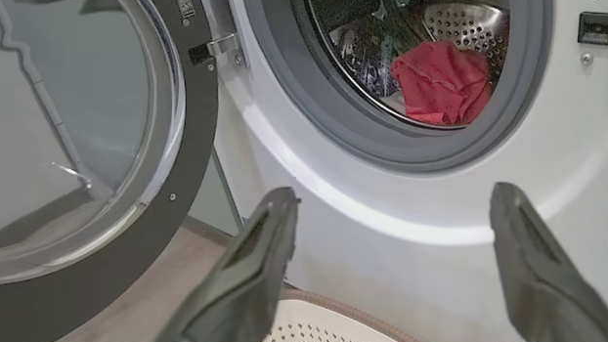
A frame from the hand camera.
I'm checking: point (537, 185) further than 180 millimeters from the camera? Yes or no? yes
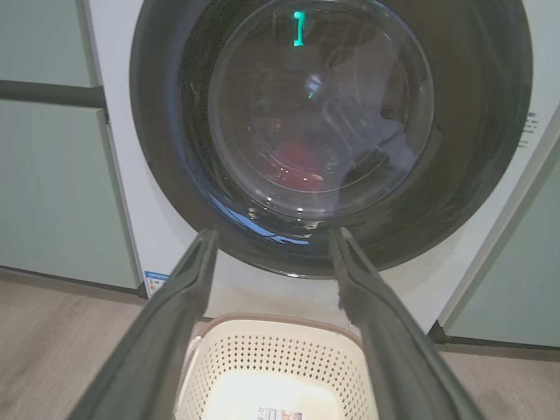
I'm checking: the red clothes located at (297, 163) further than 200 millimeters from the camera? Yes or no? yes
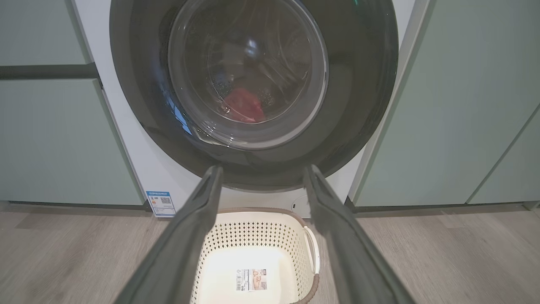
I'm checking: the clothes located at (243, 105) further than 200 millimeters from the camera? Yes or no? yes
